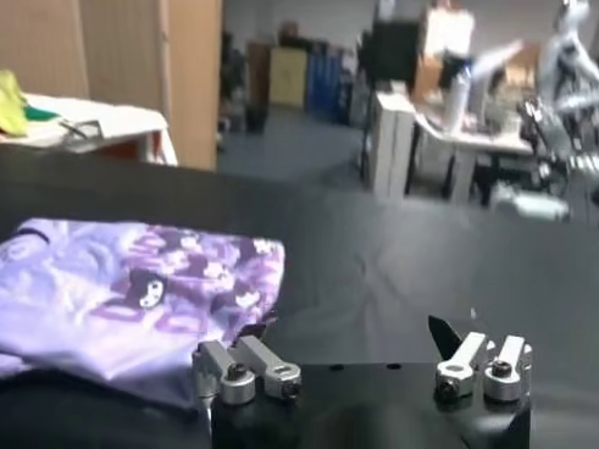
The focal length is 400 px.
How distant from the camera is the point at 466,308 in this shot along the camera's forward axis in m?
0.423

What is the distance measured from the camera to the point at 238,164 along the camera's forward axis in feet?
13.125

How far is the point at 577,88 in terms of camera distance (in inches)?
100.59

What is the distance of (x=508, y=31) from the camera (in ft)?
21.187

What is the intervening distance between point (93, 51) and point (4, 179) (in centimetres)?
207.1

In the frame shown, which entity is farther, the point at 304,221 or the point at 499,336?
the point at 304,221

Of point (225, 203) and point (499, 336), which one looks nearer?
point (499, 336)

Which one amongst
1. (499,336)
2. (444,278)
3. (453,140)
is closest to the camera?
(499,336)

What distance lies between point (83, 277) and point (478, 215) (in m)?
0.604

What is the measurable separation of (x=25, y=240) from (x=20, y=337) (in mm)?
165

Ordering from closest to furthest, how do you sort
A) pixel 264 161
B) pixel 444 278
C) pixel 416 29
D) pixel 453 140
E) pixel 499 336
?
pixel 499 336, pixel 444 278, pixel 453 140, pixel 416 29, pixel 264 161

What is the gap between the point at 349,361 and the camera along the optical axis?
13.32 inches

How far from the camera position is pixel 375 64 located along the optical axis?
2275mm

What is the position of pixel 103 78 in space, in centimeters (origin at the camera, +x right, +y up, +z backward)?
(-113.3, 84.6, -245.3)

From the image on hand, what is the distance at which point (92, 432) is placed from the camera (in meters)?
0.269

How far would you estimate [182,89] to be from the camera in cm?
251.4

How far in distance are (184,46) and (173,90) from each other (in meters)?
0.266

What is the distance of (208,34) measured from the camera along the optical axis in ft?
8.627

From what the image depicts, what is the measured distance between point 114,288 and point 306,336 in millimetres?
174

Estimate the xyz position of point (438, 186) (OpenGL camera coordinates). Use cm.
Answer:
(126.8, 35.0, -356.4)

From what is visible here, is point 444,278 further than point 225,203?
No

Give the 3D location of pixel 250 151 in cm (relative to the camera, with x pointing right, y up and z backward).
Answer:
(-52.5, 79.8, -452.2)

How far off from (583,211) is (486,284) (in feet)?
11.324
